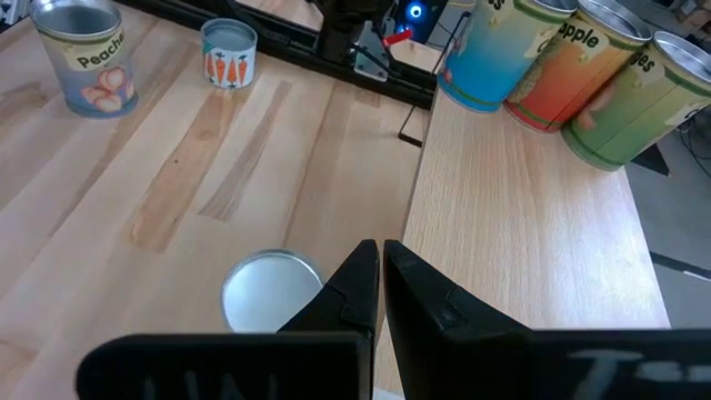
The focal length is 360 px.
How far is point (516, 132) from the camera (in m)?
0.325
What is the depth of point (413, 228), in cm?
22.7
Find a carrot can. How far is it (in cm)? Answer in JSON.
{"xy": [228, 33], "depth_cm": 43.5}
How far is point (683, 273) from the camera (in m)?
1.841
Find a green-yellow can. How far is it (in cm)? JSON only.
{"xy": [656, 95], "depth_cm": 27.5}
